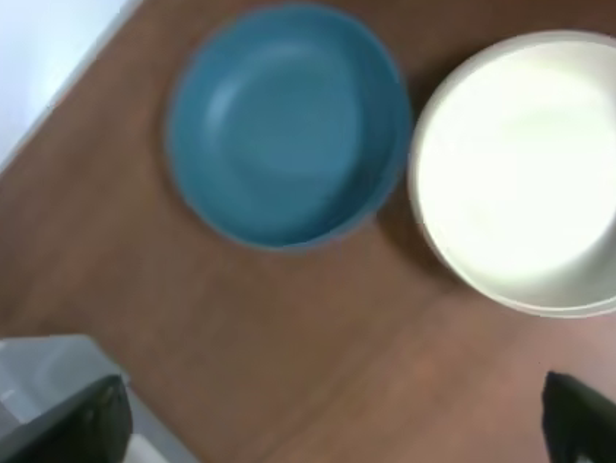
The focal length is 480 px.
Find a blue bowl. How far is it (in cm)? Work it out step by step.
Position in the image: (289, 133)
Endpoints: (185, 197), (391, 59)
Size in the image = √((391 − 185)² + (197 − 59)²) = 248 px
True size ≈ 21.5 cm
Distance = focal length × true size ÷ size in the image = 480 × 21.5 ÷ 248 = 41.6 cm
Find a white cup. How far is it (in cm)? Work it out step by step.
Position in the image: (561, 173)
Endpoints: (562, 31), (562, 316)
Size in the image = 316 − 31 = 285 px
True size ≈ 21.2 cm
Distance = focal length × true size ÷ size in the image = 480 × 21.2 ÷ 285 = 35.7 cm
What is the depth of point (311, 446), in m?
0.414
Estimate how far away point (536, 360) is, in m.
0.382
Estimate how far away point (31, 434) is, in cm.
7.0
